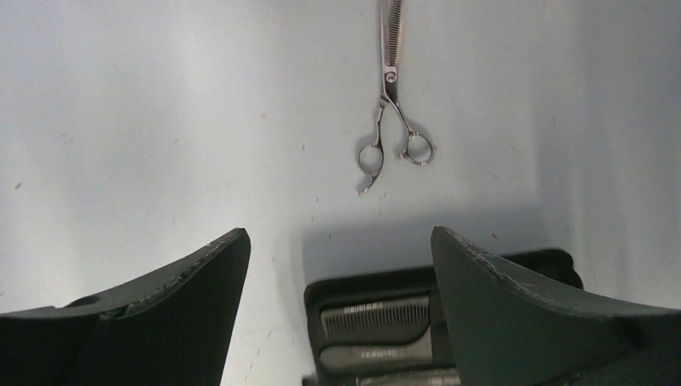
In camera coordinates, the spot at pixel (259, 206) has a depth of 29.3 centimeters.
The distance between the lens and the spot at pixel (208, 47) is 28.4 centimeters.
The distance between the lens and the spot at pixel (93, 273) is 29.5 centimeters.
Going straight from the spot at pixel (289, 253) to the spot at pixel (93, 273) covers 17.0 centimeters.
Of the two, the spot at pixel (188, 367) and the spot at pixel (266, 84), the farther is the spot at pixel (266, 84).
